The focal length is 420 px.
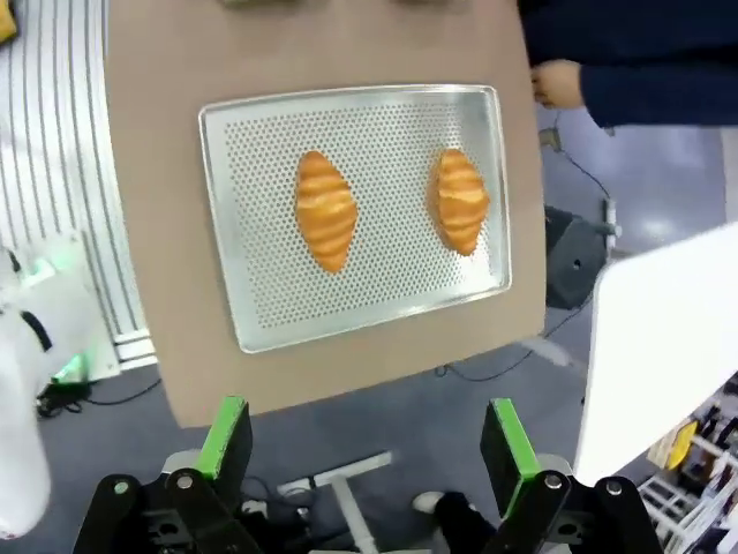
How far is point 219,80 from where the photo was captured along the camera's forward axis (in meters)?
0.434

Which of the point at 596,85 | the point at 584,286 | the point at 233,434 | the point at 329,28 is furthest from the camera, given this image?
the point at 584,286

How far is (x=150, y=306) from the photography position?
0.466 meters

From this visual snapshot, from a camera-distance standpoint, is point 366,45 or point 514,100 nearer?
point 366,45

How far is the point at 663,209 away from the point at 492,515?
2055 millimetres

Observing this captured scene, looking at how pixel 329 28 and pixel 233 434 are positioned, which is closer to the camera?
pixel 233 434

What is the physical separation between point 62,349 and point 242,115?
1.277 feet

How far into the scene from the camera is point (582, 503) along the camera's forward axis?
3.15 inches

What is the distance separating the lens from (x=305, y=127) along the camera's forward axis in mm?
481

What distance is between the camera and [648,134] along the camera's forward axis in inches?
73.06

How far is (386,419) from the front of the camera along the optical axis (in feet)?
5.497

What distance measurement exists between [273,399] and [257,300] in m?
0.144

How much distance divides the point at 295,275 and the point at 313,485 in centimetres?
141.1

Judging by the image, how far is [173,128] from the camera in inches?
16.94

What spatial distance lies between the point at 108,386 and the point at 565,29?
1.662 m

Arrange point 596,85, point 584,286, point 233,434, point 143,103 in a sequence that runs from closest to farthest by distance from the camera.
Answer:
1. point 233,434
2. point 143,103
3. point 596,85
4. point 584,286

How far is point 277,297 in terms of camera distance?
51.6 centimetres

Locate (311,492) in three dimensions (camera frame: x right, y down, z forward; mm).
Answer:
(-254, 901, 1657)

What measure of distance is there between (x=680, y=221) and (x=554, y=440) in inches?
62.29

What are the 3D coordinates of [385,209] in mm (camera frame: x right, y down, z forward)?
(20, -99, 538)

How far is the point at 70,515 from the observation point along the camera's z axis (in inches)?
52.47

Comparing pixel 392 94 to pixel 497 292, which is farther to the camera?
pixel 497 292

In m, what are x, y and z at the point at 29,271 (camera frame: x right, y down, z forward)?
(-0.507, -0.020, 0.472)
